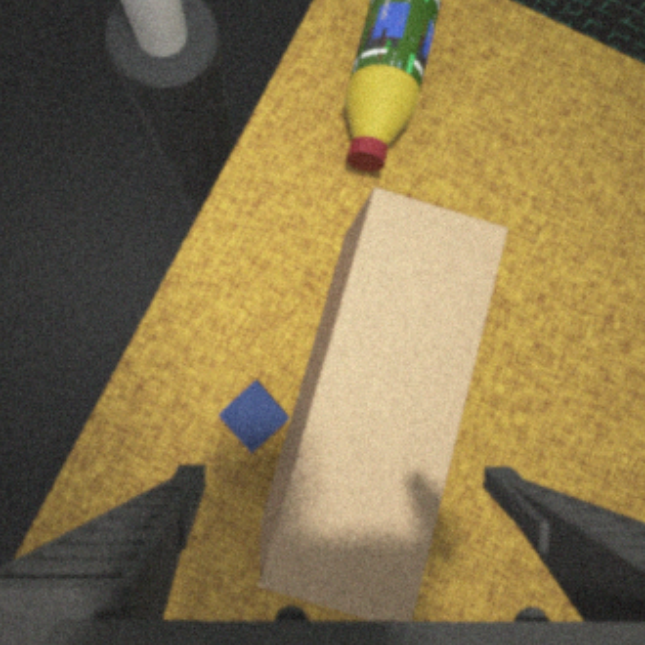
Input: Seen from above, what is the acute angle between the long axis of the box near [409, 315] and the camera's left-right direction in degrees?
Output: 74°.
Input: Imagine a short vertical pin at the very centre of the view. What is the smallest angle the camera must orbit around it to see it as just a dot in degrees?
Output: 9°.
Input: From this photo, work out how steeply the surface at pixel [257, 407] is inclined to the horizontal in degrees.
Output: 0°.
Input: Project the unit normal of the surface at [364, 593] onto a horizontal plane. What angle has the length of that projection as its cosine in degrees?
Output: 90°.
